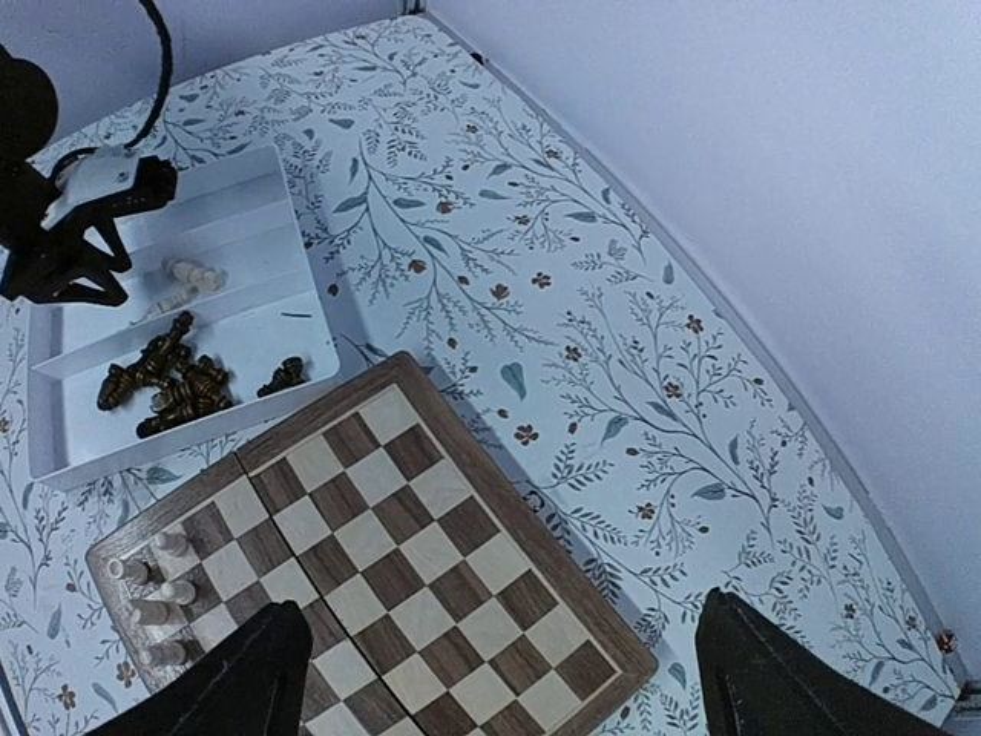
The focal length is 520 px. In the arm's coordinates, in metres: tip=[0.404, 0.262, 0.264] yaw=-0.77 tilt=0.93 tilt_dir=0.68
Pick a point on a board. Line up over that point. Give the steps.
Board: at (460, 568)
Where the gripper would land: (444, 621)
Error right in the picture ≈ 0.010 m
Error up in the picture ≈ 0.035 m
Picture right, in the arm's axes = (cos(yaw), sin(yaw)) = (cos(-0.77), sin(-0.77)) = (0.718, -0.696)
Picture up, in the arm's axes = (-sin(yaw), cos(yaw)) = (0.696, 0.718)
Move = error right × picture right + error up × picture up = 0.010 × (0.718, -0.696) + 0.035 × (0.696, 0.718) = (0.032, 0.018) m
Goal = tip + move = (0.404, 0.262) + (0.032, 0.018) = (0.436, 0.280) m
Distance to move = √(0.032² + 0.018²) = 0.037 m
Lined up to begin with (within 0.02 m)? 0.037 ≥ 0.02, so no
